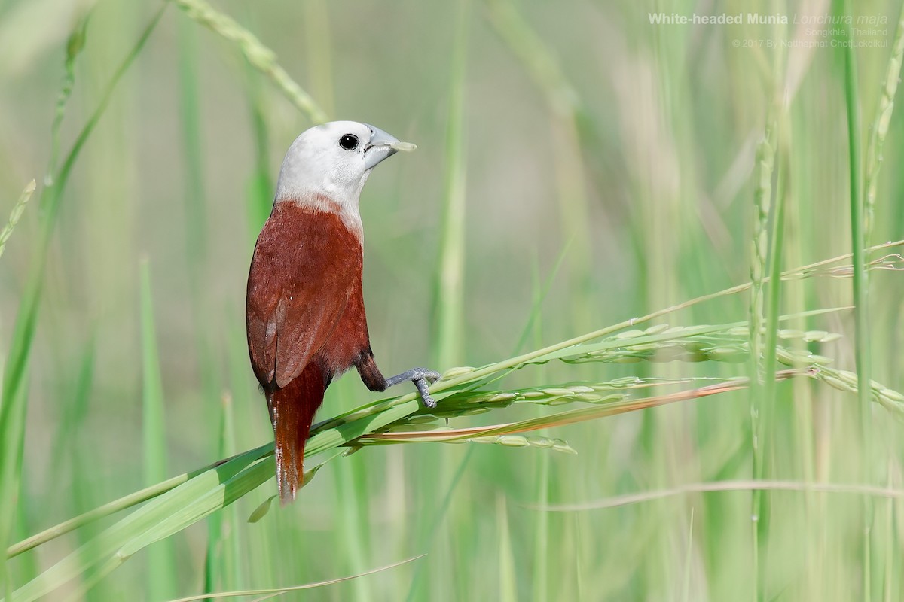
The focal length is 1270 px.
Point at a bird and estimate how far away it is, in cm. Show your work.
Location: (316, 286)
Edge pixels: (291, 500), (337, 121)
Size in the image = √((337 - 291)² + (500 - 121)²) = 382 px
Real size ≈ 10.2 cm
Distance = focal length × real size / size in the image = 1270 × 10.2 / 382 = 33.9 cm
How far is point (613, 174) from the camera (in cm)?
39.5
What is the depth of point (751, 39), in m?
0.33
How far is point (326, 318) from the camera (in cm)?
33.1
